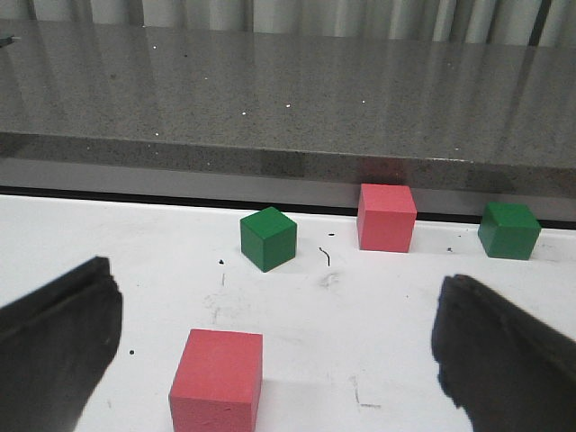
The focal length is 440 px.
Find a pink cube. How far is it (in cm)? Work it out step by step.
Location: (387, 209)
Endpoints: (385, 250), (388, 185)
Size in pixels = sqrt((388 - 385)^2 + (250 - 185)^2) = 65 px
Physical size ≈ 8.0 cm
Distance = focal length * physical size / size in pixels = 440 * 8.0 / 65 = 54.2 cm
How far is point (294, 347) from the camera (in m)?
0.414
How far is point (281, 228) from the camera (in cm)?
49.0
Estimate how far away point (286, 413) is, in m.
0.359
